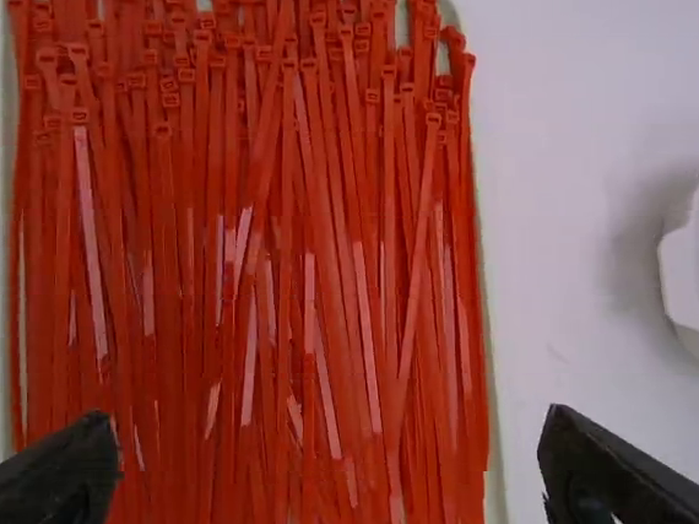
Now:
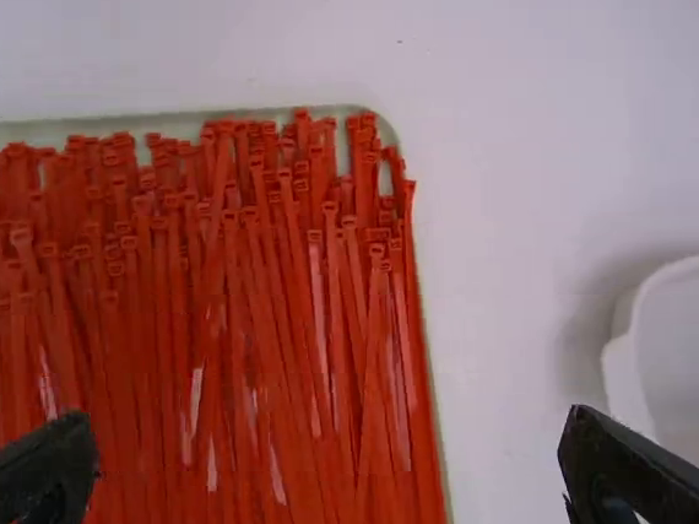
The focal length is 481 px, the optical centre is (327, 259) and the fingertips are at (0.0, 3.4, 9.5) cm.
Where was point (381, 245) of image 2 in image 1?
[438, 115]
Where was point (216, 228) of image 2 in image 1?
[275, 75]
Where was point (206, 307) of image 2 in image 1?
[259, 152]
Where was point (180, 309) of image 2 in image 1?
[233, 150]
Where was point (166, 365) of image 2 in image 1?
[213, 205]
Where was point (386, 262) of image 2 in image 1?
[442, 133]
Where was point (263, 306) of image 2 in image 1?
[316, 159]
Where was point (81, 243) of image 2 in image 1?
[137, 71]
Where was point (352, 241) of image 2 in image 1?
[409, 108]
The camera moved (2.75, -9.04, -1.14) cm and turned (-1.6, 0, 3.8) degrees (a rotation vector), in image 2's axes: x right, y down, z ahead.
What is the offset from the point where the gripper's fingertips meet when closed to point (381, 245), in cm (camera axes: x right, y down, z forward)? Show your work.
Match in image 1: (438, 115)
Lens distortion: small
Corrected for the turn = (438, 115) rotated by (1.6, 0, -3.8) degrees = (429, 93)
Disparity in y = 93 - 245 = -152 px
Pixels from centre = 93 - 259 = -166 px
Depth = (focal length * move down - pixels from centre * move ahead) / disparity = (481 * (-9.04) - (-166) * (-1.14)) / (-152) = (-4348.24 - 189.24) / (-152) = -4537.48 / (-152) = 29.9 cm
Right of the camera = (x - centre x) * depth / focal length = (381 - 327) * 29.9 / 481 = 3.4 cm
Down from the camera = (y - centre y) * depth / focal length = (245 - 259) * 29.9 / 481 = -0.9 cm
Offset = (right, down, depth) - fingertips = (3.4, -0.9, 29.9) - (0.0, 3.4, 9.5) = (3.4, -4.3, 20.4) cm
Would the fingertips close on that exact spot? no
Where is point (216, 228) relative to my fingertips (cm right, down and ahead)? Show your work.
Match in image 1: (275, 75)
Lens distortion: small
Corrected for the turn = (275, 75) rotated by (1.6, 0, -3.8) degrees = (262, 63)
Disparity in y = 63 - 228 = -165 px
Pixels from centre = 63 - 259 = -196 px
Depth = (focal length * move down - pixels from centre * move ahead) / disparity = (481 * (-9.04) - (-196) * (-1.14)) / (-165) = (-4348.24 - 223.44) / (-165) = -4571.68 / (-165) = 27.7 cm
Right of the camera = (x - centre x) * depth / focal length = (216 - 327) * 27.7 / 481 = -6.4 cm
Down from the camera = (y - centre y) * depth / focal length = (228 - 259) * 27.7 / 481 = -1.8 cm
Offset = (right, down, depth) - fingertips = (-6.4, -1.8, 27.7) - (0.0, 3.4, 9.5) = (-6.4, -5.2, 18.2) cm
Would the fingertips close on that exact spot? no
